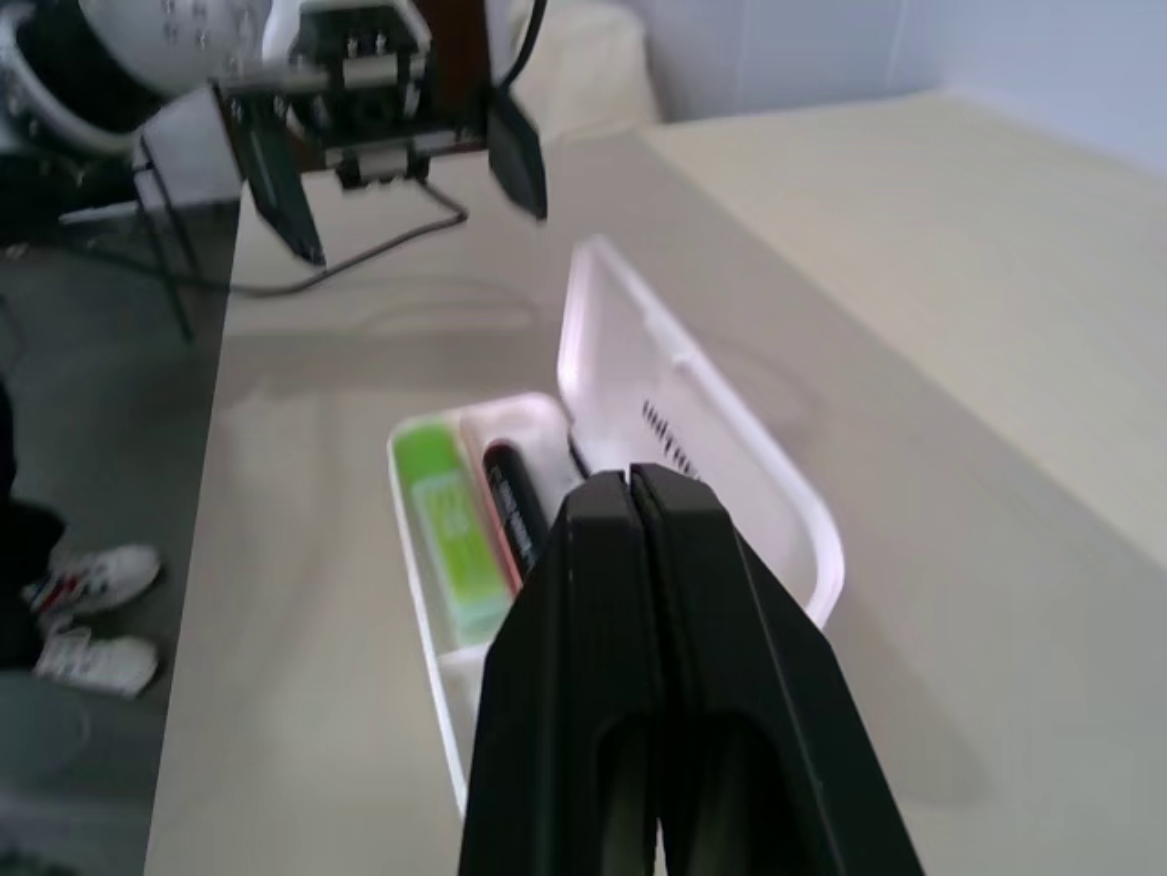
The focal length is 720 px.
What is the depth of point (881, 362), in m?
0.42
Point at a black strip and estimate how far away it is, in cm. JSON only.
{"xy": [66, 55], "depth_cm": 30.7}
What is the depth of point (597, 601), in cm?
6.4
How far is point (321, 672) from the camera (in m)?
0.26
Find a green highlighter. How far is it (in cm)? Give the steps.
Location: (476, 592)
Opposite edges: (426, 542), (479, 524)
Size in the image = √((479 − 426)² + (542 − 524)²) = 56 px
Physical size ≈ 2.3 cm
Distance from the camera = focal length × physical size / size in the image = 720 × 2.3 / 56 = 29.6 cm
